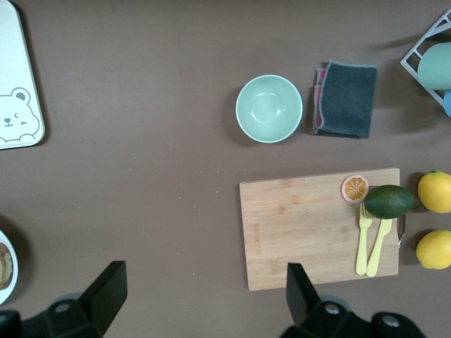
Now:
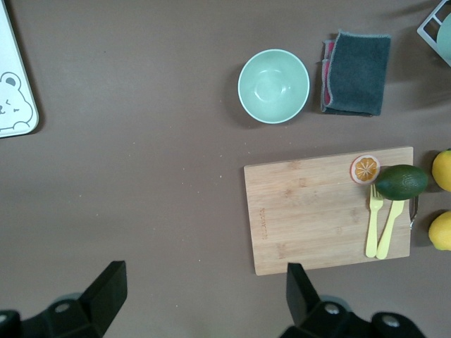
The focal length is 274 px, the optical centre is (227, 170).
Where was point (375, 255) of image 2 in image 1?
[365, 273]
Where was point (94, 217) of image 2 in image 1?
[91, 228]
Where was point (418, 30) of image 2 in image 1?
[401, 62]
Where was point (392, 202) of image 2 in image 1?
[381, 220]
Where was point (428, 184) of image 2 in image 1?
[414, 204]
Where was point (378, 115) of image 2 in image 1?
[366, 138]
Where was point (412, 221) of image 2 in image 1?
[400, 240]
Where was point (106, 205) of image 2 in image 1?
[104, 217]
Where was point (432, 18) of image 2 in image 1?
[413, 52]
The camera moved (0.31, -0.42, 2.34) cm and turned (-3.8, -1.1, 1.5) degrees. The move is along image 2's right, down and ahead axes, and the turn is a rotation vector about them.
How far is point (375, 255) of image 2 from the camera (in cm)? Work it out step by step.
In image 1: (365, 273)
Lens distortion: small
With the camera's turn undone = (365, 273) rotated by (3.8, 1.1, -1.5) degrees = (371, 250)
Disparity in y = 250 - 255 = -5 px, too small to triangulate
Estimated depth: about 56.3 cm
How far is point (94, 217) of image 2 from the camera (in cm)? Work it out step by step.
In image 1: (91, 228)
Lens distortion: small
With the camera's turn undone = (91, 228) rotated by (3.8, 1.1, -1.5) degrees = (100, 212)
Disparity in x = 100 - 94 = 6 px, too small to triangulate
Estimated depth: about 55.6 cm
